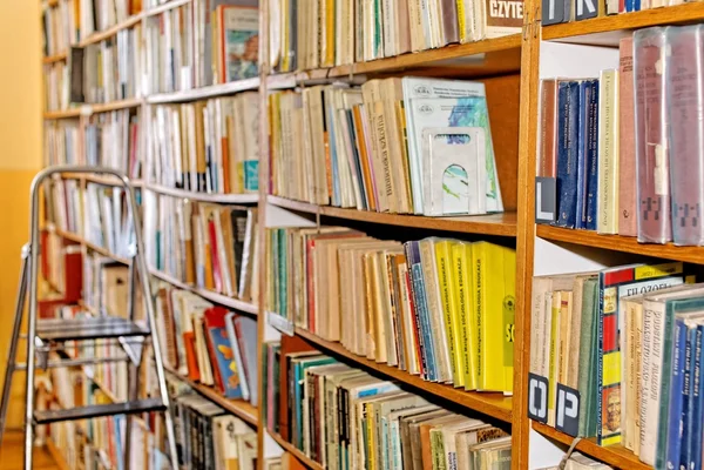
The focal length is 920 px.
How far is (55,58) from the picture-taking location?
4.40 m

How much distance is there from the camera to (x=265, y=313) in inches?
90.3

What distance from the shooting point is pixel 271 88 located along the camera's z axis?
224cm

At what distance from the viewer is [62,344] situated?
391 centimetres

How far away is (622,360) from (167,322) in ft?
6.42

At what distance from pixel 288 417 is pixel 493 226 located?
0.92 m

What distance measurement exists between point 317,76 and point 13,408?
328 centimetres

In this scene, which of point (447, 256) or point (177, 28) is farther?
point (177, 28)

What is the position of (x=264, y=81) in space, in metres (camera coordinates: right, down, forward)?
(-0.21, -0.38, 2.26)

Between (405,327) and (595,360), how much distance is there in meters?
0.48

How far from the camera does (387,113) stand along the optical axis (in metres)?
1.67

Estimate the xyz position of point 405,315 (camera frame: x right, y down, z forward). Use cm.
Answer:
(10, 14, 165)

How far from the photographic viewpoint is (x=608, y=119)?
3.96ft

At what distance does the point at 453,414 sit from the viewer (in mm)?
1691

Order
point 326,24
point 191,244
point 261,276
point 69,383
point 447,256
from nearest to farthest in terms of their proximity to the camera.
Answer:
1. point 447,256
2. point 326,24
3. point 261,276
4. point 191,244
5. point 69,383

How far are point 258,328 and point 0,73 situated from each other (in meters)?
2.83

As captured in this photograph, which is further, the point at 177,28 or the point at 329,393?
the point at 177,28

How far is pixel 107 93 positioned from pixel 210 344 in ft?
5.32

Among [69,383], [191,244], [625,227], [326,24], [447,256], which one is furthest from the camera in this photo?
[69,383]

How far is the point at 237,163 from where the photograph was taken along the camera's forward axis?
248 cm

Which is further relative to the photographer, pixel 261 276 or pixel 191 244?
pixel 191 244

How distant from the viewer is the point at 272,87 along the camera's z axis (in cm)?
222

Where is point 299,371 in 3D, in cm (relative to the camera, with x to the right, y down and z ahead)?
(-12, 31, 208)
